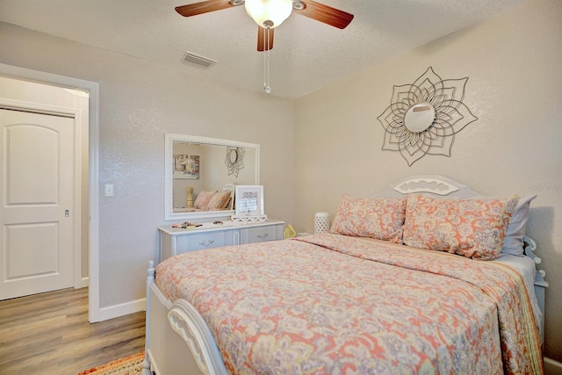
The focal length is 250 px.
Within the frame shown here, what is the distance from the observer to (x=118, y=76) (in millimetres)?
2326

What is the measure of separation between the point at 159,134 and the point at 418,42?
252 cm

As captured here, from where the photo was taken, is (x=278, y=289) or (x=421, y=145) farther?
(x=421, y=145)

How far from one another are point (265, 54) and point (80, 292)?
10.7 feet

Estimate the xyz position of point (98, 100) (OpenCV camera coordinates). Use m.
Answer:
(-1.60, -0.76, 2.22)

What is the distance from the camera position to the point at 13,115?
270 centimetres

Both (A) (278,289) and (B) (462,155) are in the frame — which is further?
(B) (462,155)

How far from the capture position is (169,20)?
1.88 metres

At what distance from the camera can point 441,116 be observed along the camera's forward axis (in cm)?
208

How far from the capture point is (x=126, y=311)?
2338mm

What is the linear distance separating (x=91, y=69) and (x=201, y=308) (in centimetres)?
237

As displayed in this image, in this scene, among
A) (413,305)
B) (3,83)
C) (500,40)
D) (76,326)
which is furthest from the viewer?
(3,83)

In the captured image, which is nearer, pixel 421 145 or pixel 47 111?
pixel 421 145

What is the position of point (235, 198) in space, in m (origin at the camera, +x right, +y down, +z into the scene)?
(-0.53, 0.12, 2.97)

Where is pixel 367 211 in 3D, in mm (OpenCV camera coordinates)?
(723, 198, 2117)

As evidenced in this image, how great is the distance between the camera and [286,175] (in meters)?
3.52

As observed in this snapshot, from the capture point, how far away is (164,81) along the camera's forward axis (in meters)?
2.56

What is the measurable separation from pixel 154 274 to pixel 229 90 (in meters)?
2.19

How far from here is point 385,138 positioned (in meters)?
2.48

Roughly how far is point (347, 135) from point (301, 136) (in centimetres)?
76

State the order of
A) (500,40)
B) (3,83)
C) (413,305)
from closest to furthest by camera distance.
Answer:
(413,305) → (500,40) → (3,83)

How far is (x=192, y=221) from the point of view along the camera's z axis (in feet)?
8.90

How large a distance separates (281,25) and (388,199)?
1618 millimetres
